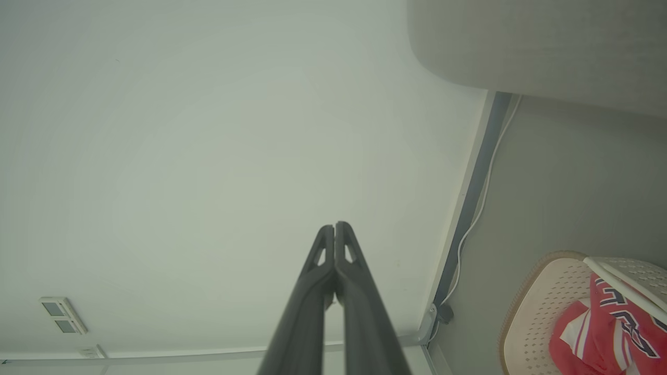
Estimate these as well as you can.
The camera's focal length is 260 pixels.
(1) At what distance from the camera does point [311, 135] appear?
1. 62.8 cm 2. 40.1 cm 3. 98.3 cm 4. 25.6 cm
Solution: 1
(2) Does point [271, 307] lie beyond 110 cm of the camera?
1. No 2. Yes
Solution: 1
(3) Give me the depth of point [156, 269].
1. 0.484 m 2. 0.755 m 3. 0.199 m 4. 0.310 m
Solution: 2
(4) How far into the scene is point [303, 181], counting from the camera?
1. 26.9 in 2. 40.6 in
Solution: 1
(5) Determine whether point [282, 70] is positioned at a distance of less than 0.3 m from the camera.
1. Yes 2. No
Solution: 2
